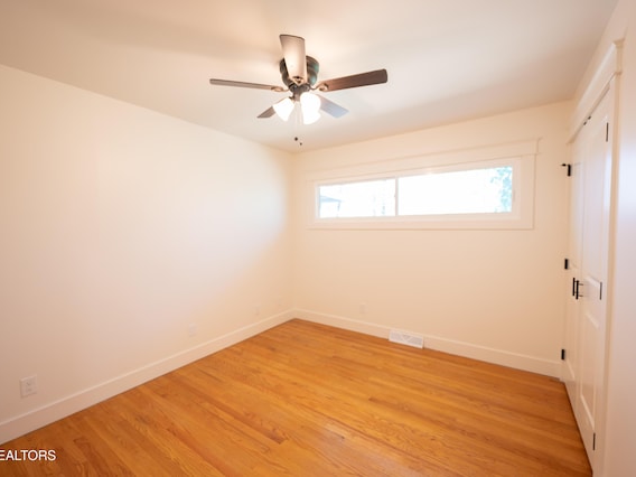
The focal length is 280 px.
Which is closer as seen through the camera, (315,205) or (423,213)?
(423,213)

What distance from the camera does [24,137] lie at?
6.20ft

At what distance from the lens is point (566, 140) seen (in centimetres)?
246

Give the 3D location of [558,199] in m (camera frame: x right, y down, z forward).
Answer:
(2.14, -0.34, 2.51)

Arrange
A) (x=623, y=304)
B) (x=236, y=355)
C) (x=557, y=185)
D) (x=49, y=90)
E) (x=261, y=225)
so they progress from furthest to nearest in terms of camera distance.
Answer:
1. (x=261, y=225)
2. (x=236, y=355)
3. (x=557, y=185)
4. (x=49, y=90)
5. (x=623, y=304)

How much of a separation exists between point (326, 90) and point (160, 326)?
8.33ft

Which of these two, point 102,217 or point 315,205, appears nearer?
point 102,217

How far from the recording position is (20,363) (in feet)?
6.15

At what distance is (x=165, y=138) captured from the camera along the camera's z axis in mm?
2667

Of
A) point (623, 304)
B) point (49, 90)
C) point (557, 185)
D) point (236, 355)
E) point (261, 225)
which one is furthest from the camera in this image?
point (261, 225)

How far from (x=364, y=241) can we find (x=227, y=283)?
1782 millimetres

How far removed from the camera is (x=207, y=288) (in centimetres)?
306

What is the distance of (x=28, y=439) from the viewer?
1813mm

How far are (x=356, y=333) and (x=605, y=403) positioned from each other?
2503mm

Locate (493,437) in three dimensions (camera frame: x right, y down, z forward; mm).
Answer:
(1138, 1295, 1827)

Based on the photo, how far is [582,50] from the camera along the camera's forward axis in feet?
5.72

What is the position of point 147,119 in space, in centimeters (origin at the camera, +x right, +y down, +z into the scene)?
(-158, -110, 254)

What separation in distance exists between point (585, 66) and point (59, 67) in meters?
3.56

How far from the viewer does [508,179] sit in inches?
109

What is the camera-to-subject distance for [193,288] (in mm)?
2925

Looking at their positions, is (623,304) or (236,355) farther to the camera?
(236,355)

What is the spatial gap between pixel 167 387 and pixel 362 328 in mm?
2272

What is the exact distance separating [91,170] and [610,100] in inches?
132
